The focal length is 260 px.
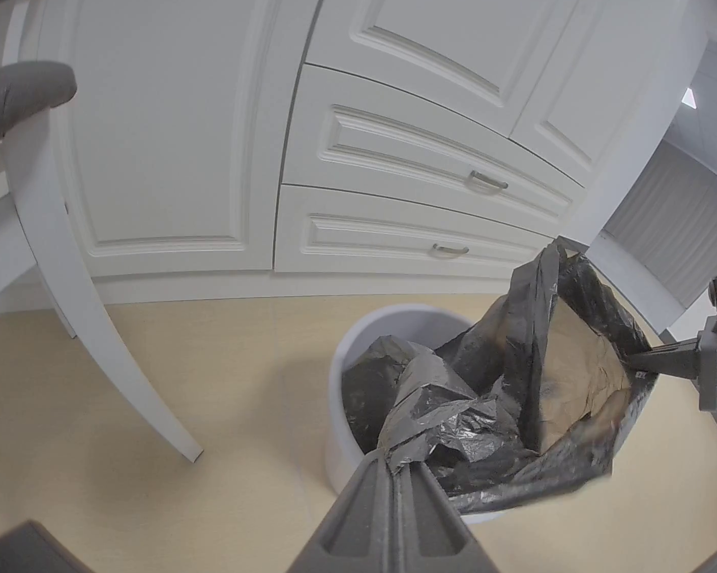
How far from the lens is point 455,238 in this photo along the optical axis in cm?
60.0

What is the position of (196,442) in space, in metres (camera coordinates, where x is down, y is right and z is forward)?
(0.205, -0.231, 0.298)

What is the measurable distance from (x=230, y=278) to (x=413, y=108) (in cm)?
45.2

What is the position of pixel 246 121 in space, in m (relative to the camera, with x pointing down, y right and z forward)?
(-0.235, -0.161, 0.336)

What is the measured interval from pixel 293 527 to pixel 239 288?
447 mm

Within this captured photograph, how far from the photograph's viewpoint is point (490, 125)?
1.377 ft

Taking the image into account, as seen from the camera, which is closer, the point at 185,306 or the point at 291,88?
the point at 291,88

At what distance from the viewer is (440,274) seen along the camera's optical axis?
0.675 metres

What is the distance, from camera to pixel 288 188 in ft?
1.389

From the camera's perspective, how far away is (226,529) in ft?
0.797

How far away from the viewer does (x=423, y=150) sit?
0.433 m

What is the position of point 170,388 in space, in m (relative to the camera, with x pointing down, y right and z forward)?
(0.160, -0.321, 0.376)

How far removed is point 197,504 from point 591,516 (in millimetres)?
754

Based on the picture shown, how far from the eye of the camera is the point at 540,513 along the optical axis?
308 mm

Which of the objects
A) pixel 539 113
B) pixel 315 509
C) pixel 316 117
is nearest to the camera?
pixel 315 509

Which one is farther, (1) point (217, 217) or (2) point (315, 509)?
(1) point (217, 217)

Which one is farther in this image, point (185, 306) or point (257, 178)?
point (185, 306)

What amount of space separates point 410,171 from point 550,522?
72.2 cm

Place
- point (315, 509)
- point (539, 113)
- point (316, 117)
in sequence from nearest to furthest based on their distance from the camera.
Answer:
point (315, 509) → point (316, 117) → point (539, 113)

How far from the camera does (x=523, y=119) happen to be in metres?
0.418

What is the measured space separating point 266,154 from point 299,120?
6.9 cm

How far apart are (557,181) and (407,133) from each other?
1.445 feet

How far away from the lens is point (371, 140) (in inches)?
15.88
